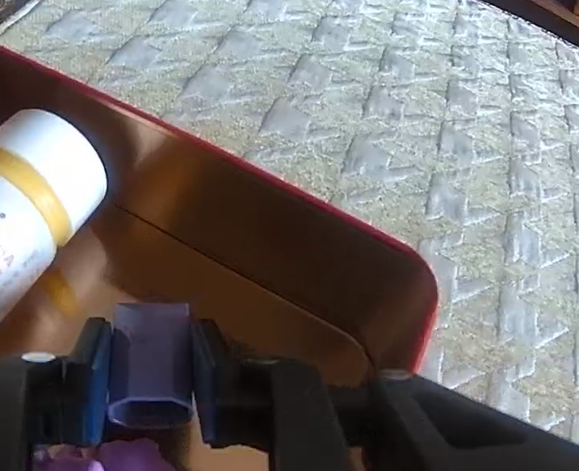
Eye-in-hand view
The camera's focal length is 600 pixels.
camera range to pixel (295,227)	185 millimetres.
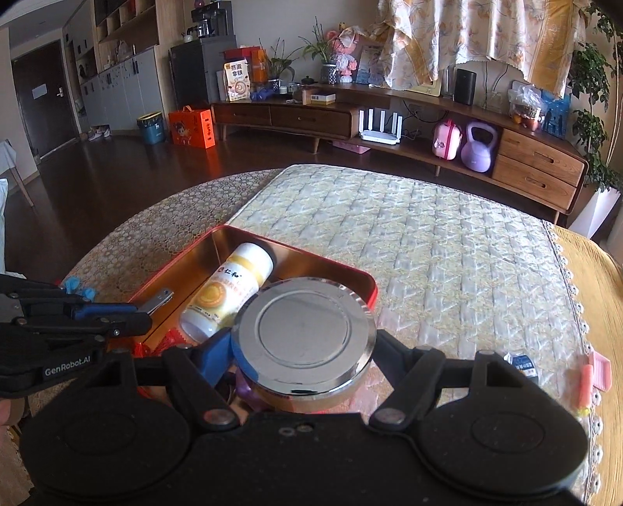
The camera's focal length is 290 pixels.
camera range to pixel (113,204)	1538 millimetres.
